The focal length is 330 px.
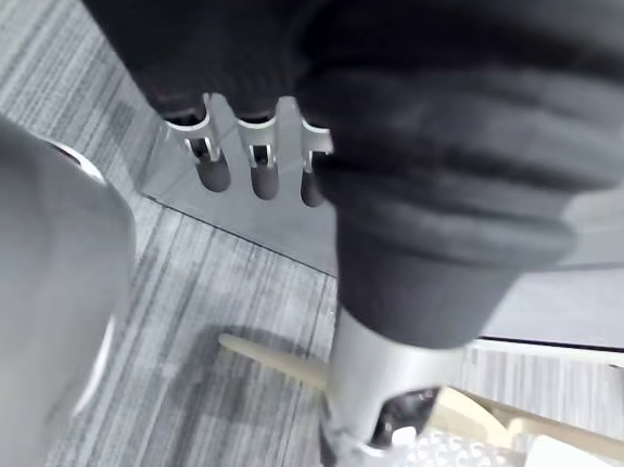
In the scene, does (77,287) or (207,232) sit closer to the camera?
(77,287)

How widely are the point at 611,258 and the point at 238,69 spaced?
48.6 centimetres

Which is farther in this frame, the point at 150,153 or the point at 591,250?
the point at 150,153

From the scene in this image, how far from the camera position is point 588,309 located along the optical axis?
45.0cm

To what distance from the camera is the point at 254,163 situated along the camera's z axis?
6.71 inches

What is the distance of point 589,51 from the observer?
4.4cm

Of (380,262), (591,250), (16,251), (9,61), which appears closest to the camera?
(380,262)

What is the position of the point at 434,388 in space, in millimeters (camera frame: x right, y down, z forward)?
(29, 37, 76)

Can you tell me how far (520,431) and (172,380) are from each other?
56.7 centimetres

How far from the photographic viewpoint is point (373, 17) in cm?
4.9

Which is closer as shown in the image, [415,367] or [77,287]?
[415,367]

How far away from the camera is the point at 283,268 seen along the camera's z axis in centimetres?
73.1

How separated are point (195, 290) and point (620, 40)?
64.4 centimetres

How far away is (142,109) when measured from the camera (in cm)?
60.9

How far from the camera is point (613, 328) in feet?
1.39

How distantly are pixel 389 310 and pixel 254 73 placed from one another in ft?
0.20

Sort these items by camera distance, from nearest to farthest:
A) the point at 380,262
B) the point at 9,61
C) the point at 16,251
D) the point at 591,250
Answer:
1. the point at 380,262
2. the point at 16,251
3. the point at 591,250
4. the point at 9,61

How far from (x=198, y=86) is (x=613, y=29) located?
8.6cm

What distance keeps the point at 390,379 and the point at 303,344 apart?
0.69 meters

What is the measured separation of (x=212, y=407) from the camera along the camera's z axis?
0.60 metres

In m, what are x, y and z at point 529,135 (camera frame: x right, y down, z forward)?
(0.032, -0.014, 0.050)

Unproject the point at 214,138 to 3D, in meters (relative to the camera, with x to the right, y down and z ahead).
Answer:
(-0.043, -0.042, 0.148)

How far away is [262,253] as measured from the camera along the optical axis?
27.82 inches
